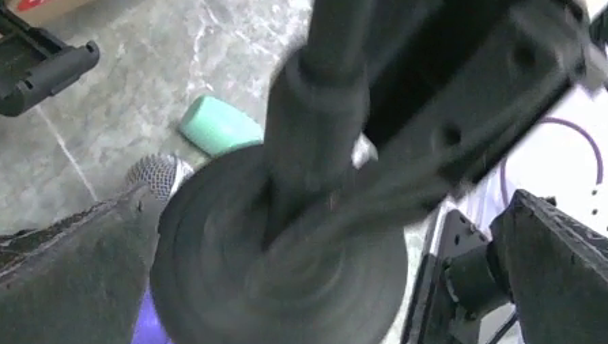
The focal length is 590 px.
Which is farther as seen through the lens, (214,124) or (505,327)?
(505,327)

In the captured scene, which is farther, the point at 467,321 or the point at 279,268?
the point at 467,321

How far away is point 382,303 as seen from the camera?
0.814ft

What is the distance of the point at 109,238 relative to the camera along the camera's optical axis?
122 mm

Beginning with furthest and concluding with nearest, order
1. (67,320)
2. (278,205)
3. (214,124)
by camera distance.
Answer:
(214,124) > (278,205) > (67,320)

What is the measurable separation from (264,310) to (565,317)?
144 millimetres

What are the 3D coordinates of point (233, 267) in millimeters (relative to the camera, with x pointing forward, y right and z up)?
(232, -26, -36)

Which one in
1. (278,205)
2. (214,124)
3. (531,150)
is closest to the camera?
(278,205)

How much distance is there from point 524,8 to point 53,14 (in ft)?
1.282

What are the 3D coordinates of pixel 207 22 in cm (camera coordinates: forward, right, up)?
(58.9, -9.6, 15.0)

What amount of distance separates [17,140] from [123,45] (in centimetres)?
13.4

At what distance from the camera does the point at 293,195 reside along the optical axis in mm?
183

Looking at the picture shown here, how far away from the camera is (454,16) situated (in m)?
0.181

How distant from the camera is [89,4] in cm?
50.7

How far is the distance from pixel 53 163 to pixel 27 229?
0.052m

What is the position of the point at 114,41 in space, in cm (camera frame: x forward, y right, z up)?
(50.6, -15.9, 11.1)

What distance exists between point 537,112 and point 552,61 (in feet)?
0.133

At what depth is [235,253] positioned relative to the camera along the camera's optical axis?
0.219 metres

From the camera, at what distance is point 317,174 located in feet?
0.512

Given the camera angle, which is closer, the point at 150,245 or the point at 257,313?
the point at 150,245

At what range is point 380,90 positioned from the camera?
0.197 meters

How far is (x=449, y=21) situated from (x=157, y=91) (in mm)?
369

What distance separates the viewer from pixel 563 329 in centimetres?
10.5
